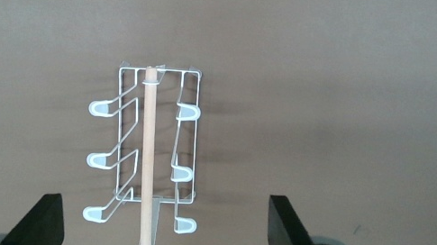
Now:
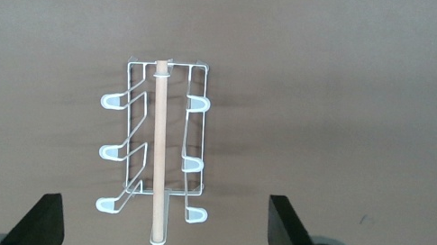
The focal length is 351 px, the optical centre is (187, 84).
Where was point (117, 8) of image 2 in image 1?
[109, 12]
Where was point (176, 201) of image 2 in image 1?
[166, 209]
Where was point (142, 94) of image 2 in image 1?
[134, 99]
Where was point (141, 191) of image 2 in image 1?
[131, 198]
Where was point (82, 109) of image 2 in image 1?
[72, 114]
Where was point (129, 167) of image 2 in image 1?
[119, 174]
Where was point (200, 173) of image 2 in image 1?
[191, 181]
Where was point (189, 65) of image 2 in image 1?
[182, 71]
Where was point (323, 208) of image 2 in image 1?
[317, 218]
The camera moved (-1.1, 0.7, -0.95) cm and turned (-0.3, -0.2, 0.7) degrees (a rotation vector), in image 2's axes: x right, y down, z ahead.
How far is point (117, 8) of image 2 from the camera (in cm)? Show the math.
In image 1: (109, 12)
Lens distortion: small
With the camera's turn undone = (109, 12) rotated by (0.3, 0.2, -0.7) degrees = (109, 11)
Parallax in x = 109 - 117 = -8 px, too small to triangulate
Depth by eye ≈ 58.0 cm
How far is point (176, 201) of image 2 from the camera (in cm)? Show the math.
In image 1: (166, 209)
Lens distortion: small
With the camera's turn undone = (166, 209) rotated by (0.3, 0.2, -0.7) degrees = (169, 207)
Parallax in x = 169 - 176 = -7 px, too small to triangulate
Depth by eye ≈ 62.0 cm
